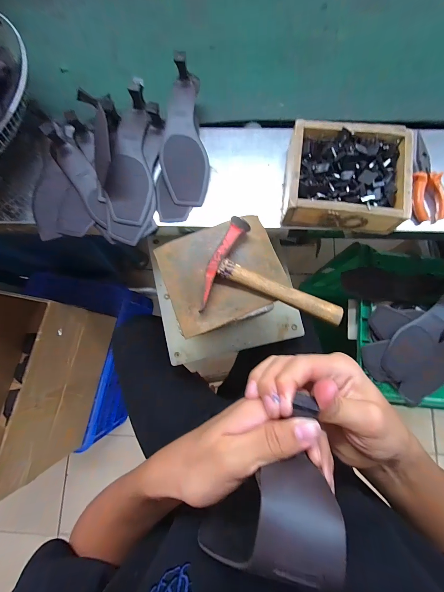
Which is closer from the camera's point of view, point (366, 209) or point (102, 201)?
point (366, 209)

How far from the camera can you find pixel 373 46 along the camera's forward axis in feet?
1.73

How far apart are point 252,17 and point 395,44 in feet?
1.02

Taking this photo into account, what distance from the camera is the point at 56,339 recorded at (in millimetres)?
622

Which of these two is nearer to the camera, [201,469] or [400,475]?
[201,469]

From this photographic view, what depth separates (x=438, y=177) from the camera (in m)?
0.42

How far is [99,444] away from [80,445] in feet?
1.41

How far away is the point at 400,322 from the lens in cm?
56.8

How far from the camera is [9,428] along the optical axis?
532 mm

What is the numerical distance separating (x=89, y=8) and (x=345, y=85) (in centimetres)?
61.8

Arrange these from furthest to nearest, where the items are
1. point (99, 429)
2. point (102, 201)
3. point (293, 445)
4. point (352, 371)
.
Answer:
1. point (99, 429)
2. point (102, 201)
3. point (352, 371)
4. point (293, 445)

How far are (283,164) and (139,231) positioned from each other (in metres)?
0.28

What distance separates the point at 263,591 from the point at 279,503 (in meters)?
0.09

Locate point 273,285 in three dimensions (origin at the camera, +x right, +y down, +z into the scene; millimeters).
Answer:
(77, -16, 372)

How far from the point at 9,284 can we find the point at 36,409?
64.5cm

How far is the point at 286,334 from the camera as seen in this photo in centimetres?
51.7

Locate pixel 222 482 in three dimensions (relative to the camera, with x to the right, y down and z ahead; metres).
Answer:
(0.000, 0.123, 0.166)

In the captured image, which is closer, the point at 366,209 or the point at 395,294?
the point at 366,209

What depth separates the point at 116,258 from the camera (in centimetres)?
112.1

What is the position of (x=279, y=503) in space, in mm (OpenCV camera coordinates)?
(32, 116, 141)

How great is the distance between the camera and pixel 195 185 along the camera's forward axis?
0.44 meters

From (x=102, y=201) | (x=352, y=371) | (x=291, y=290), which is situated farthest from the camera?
(x=102, y=201)

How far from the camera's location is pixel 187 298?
384 millimetres
